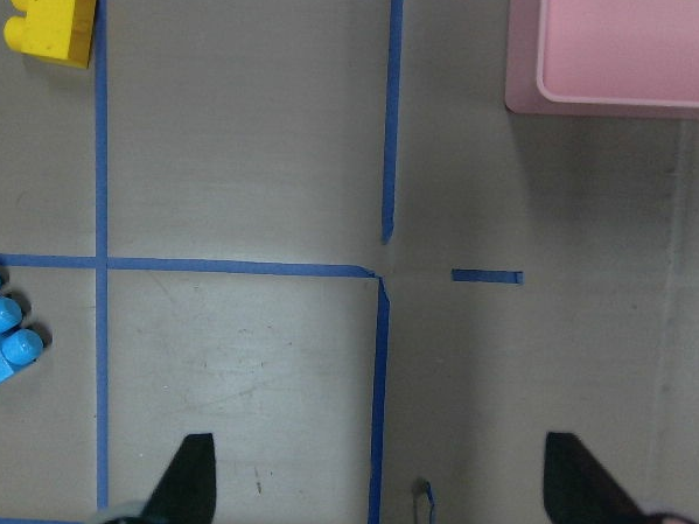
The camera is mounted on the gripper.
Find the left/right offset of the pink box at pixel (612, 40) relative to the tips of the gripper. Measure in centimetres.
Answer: Seen from the wrist camera, the pink box at pixel (612, 40) is offset from the fingertips by 20.2cm to the right.
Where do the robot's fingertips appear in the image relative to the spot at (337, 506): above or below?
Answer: In the image, the robot's fingertips are above the spot at (337, 506).
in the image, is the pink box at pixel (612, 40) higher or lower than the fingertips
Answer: In the image, the pink box at pixel (612, 40) appears higher than the fingertips.
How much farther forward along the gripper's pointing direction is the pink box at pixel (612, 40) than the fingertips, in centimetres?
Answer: The gripper's remaining advance to be level with the pink box at pixel (612, 40) is 29.9cm.
